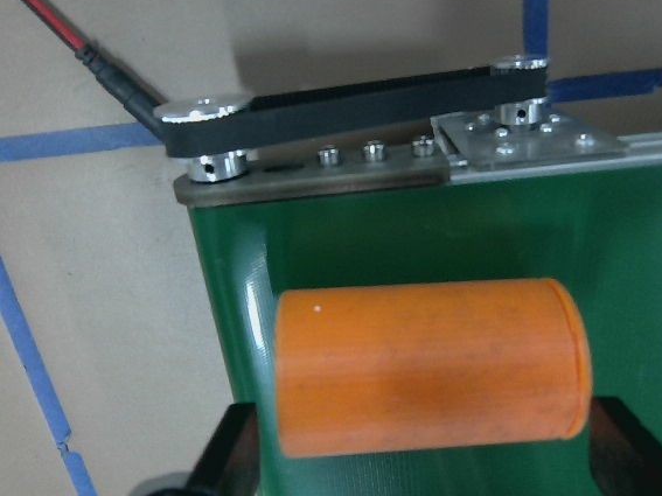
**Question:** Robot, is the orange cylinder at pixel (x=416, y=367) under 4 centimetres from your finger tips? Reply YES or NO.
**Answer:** YES

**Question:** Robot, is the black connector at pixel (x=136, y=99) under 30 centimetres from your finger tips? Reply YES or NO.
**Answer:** YES

